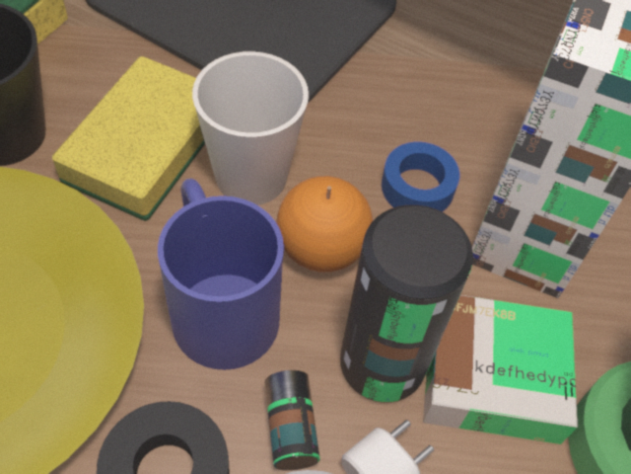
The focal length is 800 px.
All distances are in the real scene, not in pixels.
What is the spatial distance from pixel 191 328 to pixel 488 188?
246 mm

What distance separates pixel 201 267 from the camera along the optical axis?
0.495m

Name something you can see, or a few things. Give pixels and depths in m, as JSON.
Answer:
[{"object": "can", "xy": [402, 299], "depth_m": 0.369}, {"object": "battery", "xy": [291, 421], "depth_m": 0.438}, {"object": "mug", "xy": [222, 265], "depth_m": 0.501}]

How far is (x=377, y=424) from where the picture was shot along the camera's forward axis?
46.7 cm

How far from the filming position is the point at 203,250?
1.577 feet

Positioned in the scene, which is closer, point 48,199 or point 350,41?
point 48,199

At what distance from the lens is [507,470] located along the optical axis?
1.497ft

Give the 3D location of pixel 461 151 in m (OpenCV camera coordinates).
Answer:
(0.108, -0.063, 0.586)

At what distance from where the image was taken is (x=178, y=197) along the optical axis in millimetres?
548

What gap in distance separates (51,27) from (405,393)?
0.396 metres

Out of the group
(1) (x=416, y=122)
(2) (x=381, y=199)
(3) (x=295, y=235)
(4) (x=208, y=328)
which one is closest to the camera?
(4) (x=208, y=328)

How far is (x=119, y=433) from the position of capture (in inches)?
17.13

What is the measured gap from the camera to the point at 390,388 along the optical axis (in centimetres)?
45.3

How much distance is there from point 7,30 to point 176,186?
15.2cm

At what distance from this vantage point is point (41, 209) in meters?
0.518

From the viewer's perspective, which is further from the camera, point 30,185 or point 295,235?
point 30,185

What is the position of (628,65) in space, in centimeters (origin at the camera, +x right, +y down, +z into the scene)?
(14.7, -8.0, 37.4)
